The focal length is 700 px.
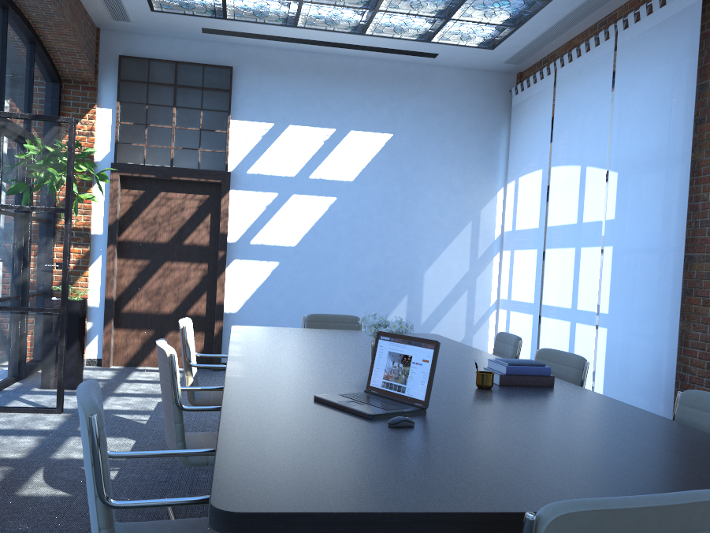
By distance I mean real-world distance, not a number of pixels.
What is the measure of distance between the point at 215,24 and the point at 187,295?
3176 millimetres

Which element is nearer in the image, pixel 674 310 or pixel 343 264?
pixel 674 310

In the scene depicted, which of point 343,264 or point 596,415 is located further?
point 343,264

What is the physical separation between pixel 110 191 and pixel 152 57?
1.69 meters

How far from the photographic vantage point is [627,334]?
19.9 ft

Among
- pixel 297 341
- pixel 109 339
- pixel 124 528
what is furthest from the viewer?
pixel 109 339

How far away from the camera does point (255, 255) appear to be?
8.66m

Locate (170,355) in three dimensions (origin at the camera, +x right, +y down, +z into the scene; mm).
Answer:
(-875, 425, 3298)

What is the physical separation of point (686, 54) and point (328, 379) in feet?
13.5

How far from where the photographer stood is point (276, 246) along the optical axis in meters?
8.71

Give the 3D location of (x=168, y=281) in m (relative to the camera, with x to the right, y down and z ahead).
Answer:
(-2.29, 0.19, 8.55)

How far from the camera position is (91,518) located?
2107 mm

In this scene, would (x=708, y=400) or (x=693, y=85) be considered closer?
(x=708, y=400)

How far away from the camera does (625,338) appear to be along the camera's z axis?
6.10 meters

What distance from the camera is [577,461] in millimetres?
2086

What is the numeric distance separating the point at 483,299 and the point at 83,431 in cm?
753

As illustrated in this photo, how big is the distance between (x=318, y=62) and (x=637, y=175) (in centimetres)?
433

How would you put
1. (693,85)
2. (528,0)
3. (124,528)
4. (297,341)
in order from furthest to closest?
1. (528,0)
2. (693,85)
3. (297,341)
4. (124,528)

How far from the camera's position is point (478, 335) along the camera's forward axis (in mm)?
9141

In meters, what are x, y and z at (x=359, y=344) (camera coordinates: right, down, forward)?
(0.03, 0.56, 4.96)

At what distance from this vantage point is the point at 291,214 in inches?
344

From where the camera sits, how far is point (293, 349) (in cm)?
446

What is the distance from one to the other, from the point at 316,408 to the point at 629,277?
4.31 meters
